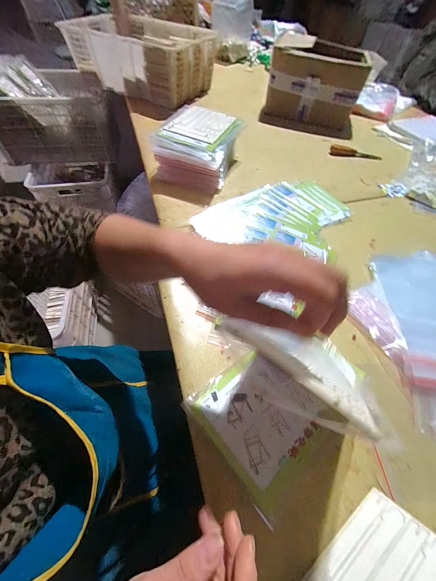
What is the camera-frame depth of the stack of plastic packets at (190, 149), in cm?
61.6
